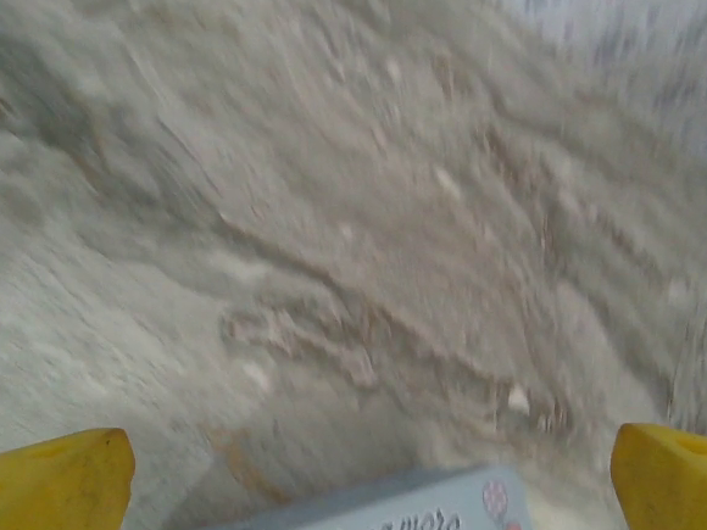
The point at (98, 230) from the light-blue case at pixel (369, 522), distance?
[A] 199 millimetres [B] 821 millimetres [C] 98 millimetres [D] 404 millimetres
[A] 199 millimetres
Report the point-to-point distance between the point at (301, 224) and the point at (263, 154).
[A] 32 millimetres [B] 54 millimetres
[B] 54 millimetres
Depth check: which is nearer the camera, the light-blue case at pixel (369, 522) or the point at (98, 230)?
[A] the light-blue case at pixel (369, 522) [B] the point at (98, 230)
[A] the light-blue case at pixel (369, 522)
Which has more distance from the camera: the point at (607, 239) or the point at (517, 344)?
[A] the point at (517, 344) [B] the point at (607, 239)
[B] the point at (607, 239)
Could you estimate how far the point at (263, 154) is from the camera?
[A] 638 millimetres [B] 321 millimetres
[B] 321 millimetres
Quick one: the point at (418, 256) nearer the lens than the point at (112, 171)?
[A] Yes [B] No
[B] No
